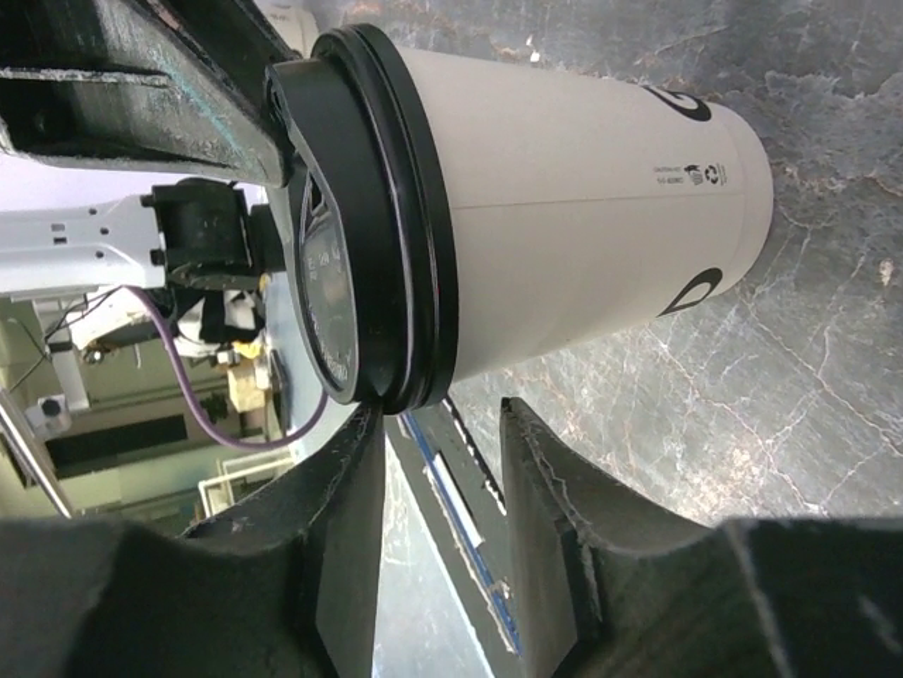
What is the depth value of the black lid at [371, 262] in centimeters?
11.1 cm.
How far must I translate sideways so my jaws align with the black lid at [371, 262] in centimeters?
Left 1.3 cm.
